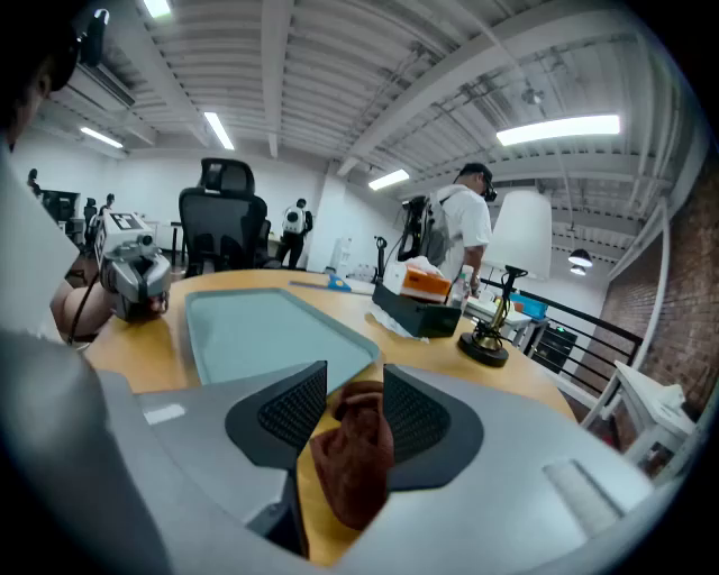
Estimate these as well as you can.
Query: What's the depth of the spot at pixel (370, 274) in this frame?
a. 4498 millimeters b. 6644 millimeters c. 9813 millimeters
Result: a
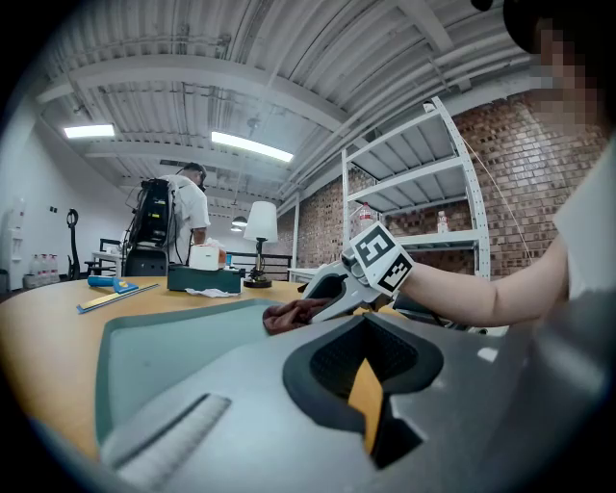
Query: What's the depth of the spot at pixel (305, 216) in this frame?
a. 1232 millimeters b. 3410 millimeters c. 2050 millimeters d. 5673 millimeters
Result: b
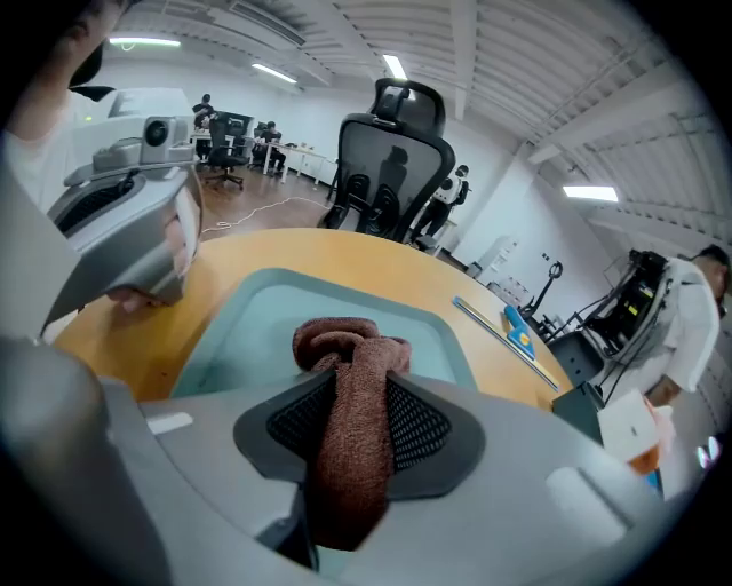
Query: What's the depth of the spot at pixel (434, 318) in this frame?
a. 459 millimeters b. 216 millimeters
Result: b
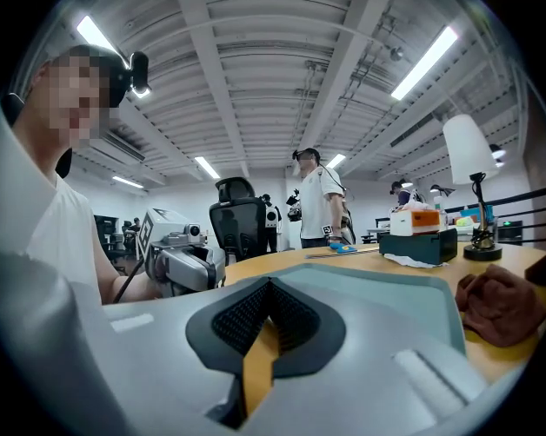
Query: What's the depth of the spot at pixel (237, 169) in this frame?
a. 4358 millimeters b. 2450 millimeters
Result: a
